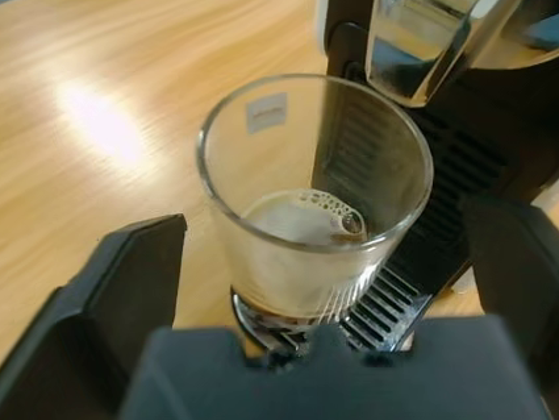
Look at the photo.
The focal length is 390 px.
The real-world distance between the spot at (x=59, y=342) and the spot at (x=153, y=121) is approximately 22.3 centimeters.
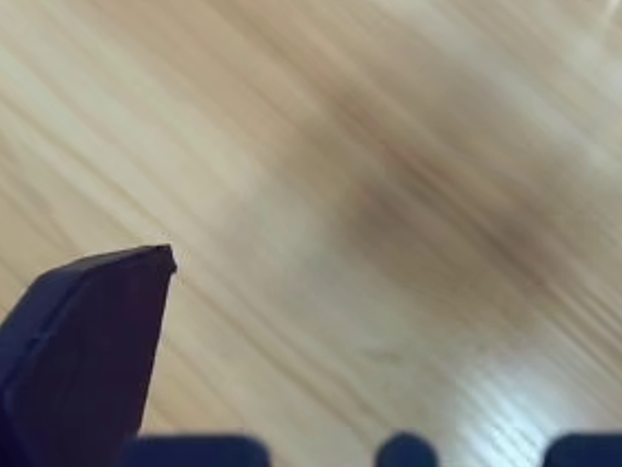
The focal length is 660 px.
The real-world distance between the spot at (x=481, y=344) and the spot at (x=403, y=204) is approximately 5.7 centimeters.
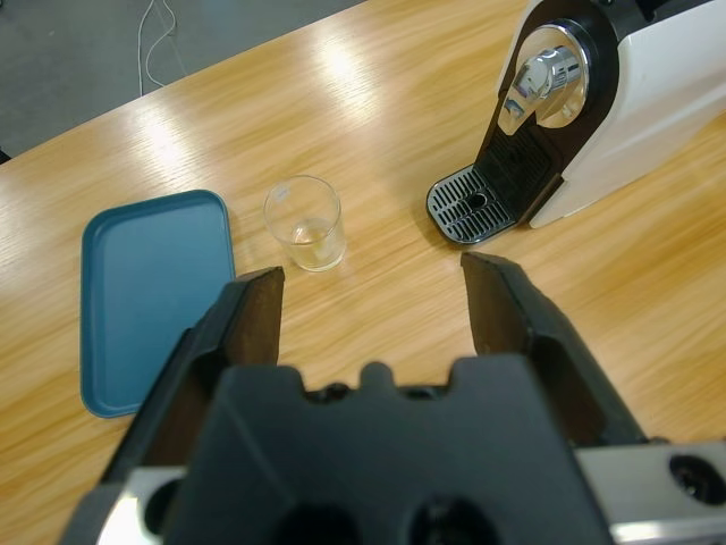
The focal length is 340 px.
The real-world distance between the spot at (x=31, y=125) and the spot at (x=31, y=143) is approximately 11.2 centimeters.
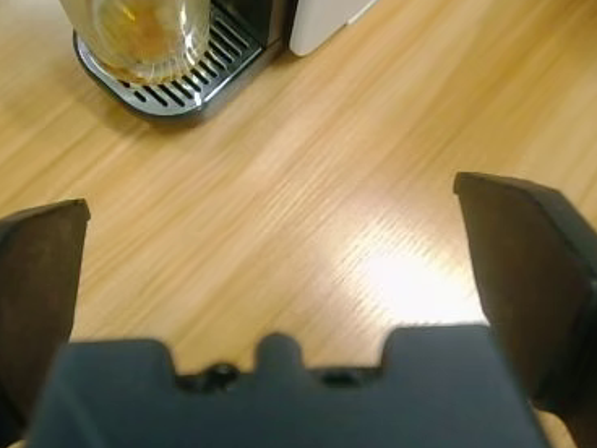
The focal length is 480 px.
The real-world distance between the spot at (x=307, y=286) and the spot at (x=568, y=138) is approximately 18.7 centimeters.
